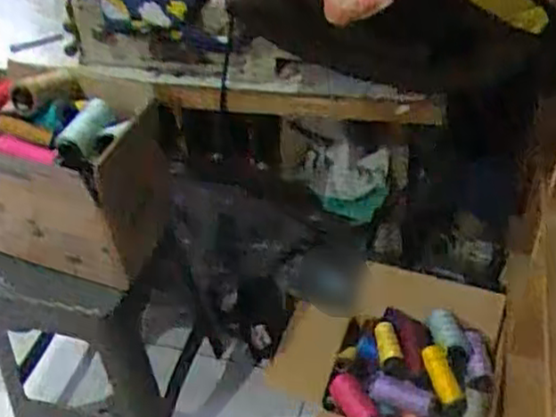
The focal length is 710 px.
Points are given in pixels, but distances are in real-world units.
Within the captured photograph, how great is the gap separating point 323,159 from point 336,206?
4.11 inches

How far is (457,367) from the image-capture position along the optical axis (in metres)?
1.23

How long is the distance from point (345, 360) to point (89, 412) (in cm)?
49.5

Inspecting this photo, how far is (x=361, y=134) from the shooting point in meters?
1.41

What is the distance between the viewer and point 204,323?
1572 mm

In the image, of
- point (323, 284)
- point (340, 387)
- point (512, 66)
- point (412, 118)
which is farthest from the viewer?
point (323, 284)

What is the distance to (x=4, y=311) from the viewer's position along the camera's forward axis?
123.9 centimetres

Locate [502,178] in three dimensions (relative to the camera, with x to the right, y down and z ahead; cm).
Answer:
(41.3, -5.5, 132.5)

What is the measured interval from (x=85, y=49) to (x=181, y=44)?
0.18 m

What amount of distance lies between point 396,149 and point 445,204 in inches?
7.47

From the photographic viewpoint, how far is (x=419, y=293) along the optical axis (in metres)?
1.33

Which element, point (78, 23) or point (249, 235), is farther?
point (249, 235)

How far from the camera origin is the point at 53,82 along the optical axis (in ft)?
3.48

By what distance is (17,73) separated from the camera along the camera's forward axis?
1.08m

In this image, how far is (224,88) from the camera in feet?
3.69

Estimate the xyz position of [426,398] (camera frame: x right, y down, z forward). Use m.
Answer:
(0.245, 0.315, 1.186)

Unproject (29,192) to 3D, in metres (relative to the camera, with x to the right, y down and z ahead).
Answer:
(-0.362, -0.023, 1.031)

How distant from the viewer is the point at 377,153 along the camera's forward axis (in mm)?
1398

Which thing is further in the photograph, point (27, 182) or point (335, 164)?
point (335, 164)

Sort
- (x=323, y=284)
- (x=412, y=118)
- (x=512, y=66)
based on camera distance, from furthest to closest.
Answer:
(x=323, y=284) > (x=412, y=118) > (x=512, y=66)

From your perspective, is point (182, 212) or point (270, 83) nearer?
point (270, 83)

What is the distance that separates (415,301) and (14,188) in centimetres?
73.9

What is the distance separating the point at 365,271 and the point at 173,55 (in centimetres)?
56.2
